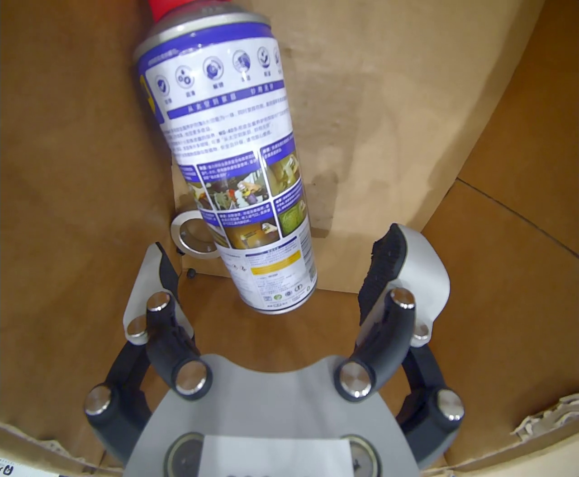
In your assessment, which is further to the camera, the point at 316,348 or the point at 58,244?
the point at 316,348

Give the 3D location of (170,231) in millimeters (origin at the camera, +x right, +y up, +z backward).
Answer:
(-88, 0, -170)

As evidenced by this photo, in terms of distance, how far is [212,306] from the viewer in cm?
19.6

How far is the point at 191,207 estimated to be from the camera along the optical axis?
0.176 metres

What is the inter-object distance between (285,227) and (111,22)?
10.9 cm

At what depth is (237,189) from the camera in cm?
9.8

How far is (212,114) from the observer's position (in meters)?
0.081

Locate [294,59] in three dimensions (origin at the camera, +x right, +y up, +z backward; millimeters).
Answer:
(7, 100, -121)

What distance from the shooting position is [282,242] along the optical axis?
0.119 metres

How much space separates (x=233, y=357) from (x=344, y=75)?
0.210 meters

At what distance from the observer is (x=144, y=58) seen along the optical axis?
0.248 ft

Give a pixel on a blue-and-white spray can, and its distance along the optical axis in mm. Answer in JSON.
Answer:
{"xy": [234, 148], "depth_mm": 89}

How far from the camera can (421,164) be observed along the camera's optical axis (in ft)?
0.519

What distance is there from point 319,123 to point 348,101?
2.2 centimetres

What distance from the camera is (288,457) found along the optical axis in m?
0.044

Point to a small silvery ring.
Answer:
(192,236)

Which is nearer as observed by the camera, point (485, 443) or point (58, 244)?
point (58, 244)

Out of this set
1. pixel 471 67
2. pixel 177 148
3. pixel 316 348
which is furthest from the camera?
pixel 316 348

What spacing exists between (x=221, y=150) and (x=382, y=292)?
0.276 feet
